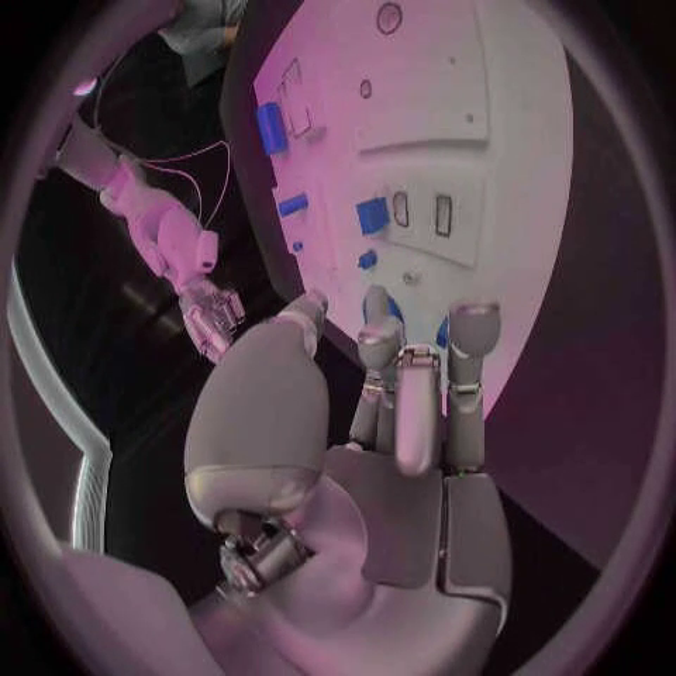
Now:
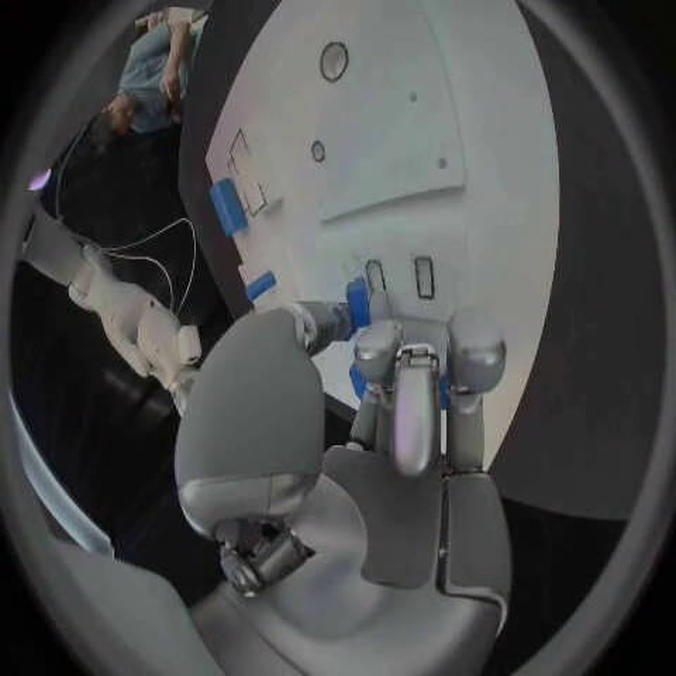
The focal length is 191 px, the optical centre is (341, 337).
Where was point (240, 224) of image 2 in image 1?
[280, 146]
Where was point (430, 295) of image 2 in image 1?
[446, 232]
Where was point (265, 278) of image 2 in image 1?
[298, 198]
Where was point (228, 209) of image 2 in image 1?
[272, 129]
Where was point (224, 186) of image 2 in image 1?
[270, 109]
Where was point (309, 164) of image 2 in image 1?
[355, 98]
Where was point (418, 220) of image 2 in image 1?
[445, 164]
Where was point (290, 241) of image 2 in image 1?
[328, 166]
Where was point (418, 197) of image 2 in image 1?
[447, 145]
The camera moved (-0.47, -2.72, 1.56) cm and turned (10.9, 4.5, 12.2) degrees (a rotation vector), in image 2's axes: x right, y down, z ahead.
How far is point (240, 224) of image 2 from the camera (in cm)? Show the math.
Same point in image 1: (280, 146)
Lens distortion: too large to triangulate
Depth by eye ≈ 20.9 cm
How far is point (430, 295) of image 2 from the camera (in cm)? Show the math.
Same point in image 1: (446, 232)
Lens distortion: too large to triangulate
Depth by eye ≈ 11.4 cm
